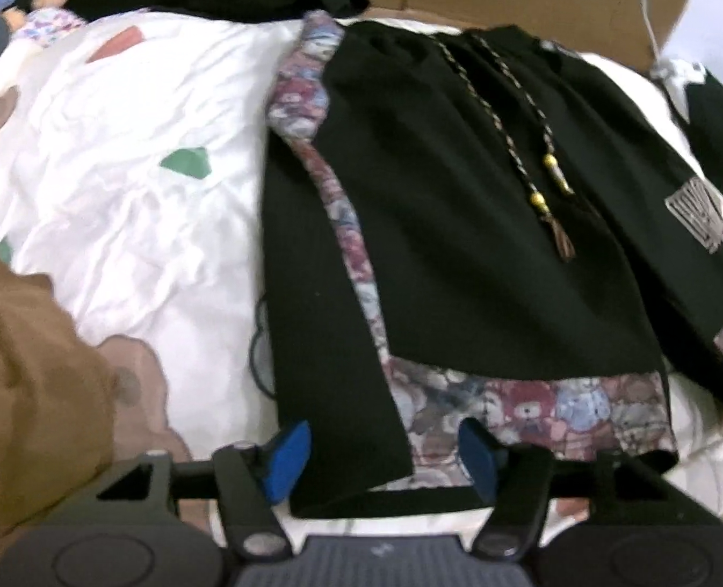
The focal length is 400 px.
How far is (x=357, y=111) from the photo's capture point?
12.08 inches

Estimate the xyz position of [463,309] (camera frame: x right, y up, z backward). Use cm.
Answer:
(6.4, -1.0, -24.2)

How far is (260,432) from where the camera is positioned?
0.683ft

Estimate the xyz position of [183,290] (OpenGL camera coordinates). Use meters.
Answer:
(-0.116, 0.004, -0.241)

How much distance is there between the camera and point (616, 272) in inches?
10.12

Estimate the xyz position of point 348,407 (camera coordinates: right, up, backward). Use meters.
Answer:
(-0.007, -0.059, -0.201)

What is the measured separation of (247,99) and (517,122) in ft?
0.841

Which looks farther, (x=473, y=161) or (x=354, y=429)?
(x=473, y=161)

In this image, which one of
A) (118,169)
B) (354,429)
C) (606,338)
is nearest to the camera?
(354,429)

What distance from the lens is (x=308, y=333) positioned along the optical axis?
22.3cm

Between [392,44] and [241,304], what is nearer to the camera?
[241,304]

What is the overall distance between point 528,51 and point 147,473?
529mm

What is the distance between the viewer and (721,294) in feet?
0.854

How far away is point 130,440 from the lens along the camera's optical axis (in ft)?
0.634

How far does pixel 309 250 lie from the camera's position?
25.0cm

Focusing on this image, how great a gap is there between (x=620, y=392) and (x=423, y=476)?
0.138 metres

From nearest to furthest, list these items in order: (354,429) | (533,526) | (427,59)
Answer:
(533,526), (354,429), (427,59)

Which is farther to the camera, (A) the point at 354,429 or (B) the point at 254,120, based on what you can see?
(B) the point at 254,120

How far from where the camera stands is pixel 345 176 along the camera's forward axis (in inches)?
10.95

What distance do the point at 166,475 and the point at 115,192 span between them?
28.9 cm

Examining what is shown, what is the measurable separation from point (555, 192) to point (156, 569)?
0.347 m

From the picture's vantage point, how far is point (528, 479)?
0.242 feet

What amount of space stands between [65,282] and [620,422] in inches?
15.31
